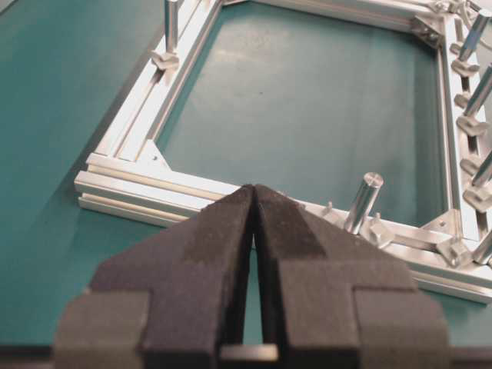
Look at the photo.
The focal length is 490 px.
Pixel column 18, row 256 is 0.0 centimetres above the table.
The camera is 29.9 centimetres above the table.
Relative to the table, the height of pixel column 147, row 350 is 24.3 centimetres.
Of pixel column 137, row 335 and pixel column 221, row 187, pixel column 221, row 187 is lower.
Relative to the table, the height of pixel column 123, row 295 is 24.1 centimetres.
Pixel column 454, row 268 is 3.0 centimetres above the table.
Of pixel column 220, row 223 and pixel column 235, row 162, pixel column 235, row 162 is lower.
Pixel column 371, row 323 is 24.5 centimetres above the table.
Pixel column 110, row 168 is 2.4 centimetres above the table.
